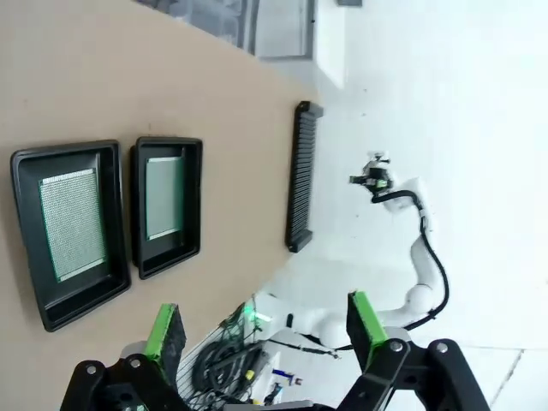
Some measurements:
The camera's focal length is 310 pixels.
**From this vantage point, how far off is pixel 253,90?
A) 64 cm B) 159 cm C) 101 cm**
A)

**Is the distance from the camera to pixel 294,320 greater than the distance to pixel 355,283?
A) No B) Yes**
A)

**What's the straight distance from pixel 355,283 over to pixel 382,48?
A) 163 cm B) 242 cm C) 533 cm D) 360 cm**
A)

**farther from camera: pixel 80,127 or pixel 465,217?
A) pixel 80,127 B) pixel 465,217**
B)

